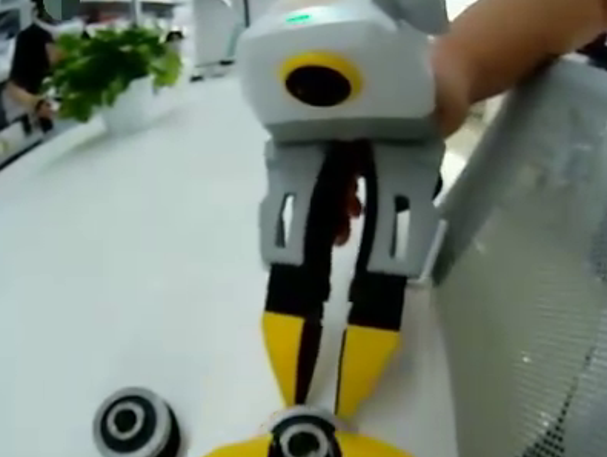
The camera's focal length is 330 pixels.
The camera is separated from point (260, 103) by 12.0 centimetres.
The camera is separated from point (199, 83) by 155.2 centimetres.
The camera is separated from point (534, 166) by 19.2 centimetres.
